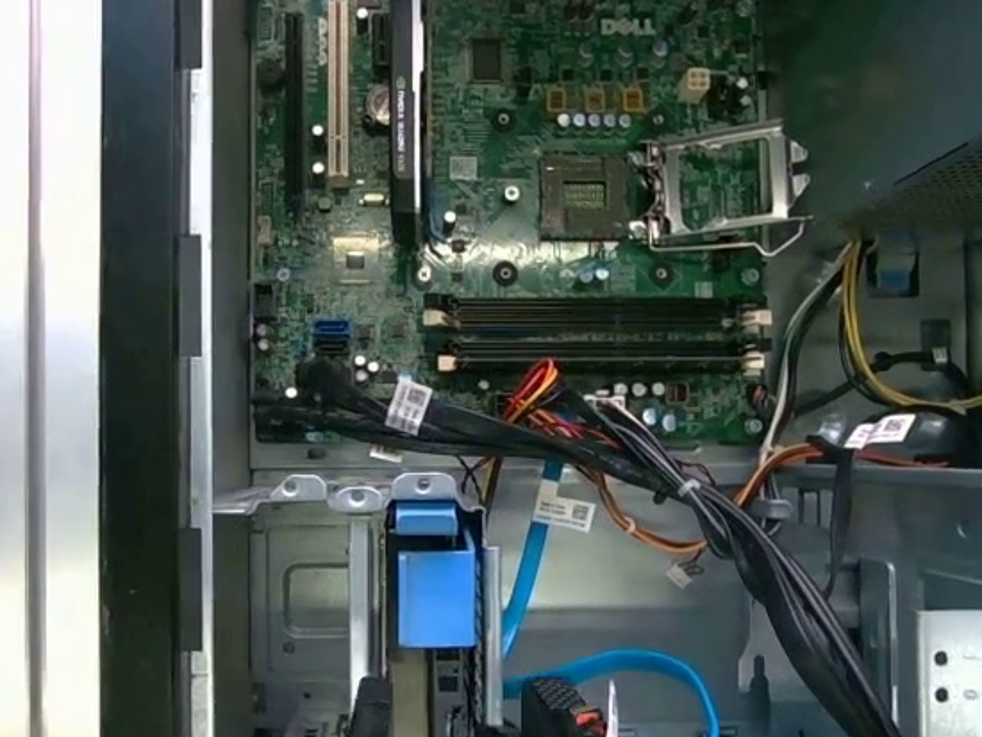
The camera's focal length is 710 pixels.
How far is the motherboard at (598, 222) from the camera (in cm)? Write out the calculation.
Physical size: about 24.1 cm
Edge pixels: (256, 222), (786, 222)
Apparent size = 786 - 256 = 530 px
Depth = focal length * physical size / apparent size = 710 * 24.1 / 530 = 32.3 cm
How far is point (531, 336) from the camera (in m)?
0.332
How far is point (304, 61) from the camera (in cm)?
33.5
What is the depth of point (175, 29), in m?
0.180
